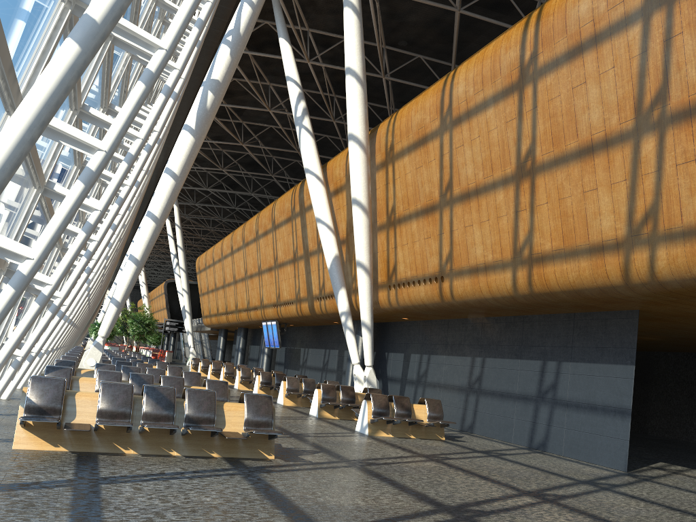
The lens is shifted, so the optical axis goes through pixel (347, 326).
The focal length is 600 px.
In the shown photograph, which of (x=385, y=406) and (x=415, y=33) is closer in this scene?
(x=385, y=406)

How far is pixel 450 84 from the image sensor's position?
13040 mm

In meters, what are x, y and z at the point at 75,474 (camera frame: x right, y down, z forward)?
(-2.82, 1.53, 6.19)

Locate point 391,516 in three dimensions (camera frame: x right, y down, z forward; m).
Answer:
(0.42, 1.86, 5.83)

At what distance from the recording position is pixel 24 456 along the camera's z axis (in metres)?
6.79

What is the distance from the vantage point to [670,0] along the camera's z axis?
26.8ft

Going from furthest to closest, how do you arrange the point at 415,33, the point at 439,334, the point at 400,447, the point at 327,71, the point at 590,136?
1. the point at 327,71
2. the point at 415,33
3. the point at 439,334
4. the point at 400,447
5. the point at 590,136

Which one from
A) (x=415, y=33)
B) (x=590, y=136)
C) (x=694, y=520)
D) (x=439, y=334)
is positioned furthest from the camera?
(x=415, y=33)

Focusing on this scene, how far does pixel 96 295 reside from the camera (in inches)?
1090

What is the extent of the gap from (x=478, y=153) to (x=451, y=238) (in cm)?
204

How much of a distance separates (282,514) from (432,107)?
10.9 meters

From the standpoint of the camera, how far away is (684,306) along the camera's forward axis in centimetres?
1033

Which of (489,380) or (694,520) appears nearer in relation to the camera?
(694,520)

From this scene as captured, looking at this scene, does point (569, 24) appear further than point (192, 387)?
No

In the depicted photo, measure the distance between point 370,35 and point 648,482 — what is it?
26.0m

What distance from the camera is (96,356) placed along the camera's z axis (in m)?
14.8

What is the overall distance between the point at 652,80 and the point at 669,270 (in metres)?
2.73

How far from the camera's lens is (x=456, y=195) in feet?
43.5

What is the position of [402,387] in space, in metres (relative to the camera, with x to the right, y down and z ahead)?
(1.75, 1.95, 19.18)

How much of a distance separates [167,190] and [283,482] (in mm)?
9891

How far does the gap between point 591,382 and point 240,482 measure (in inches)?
323

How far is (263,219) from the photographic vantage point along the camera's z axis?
2698 cm

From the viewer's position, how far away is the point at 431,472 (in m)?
8.74
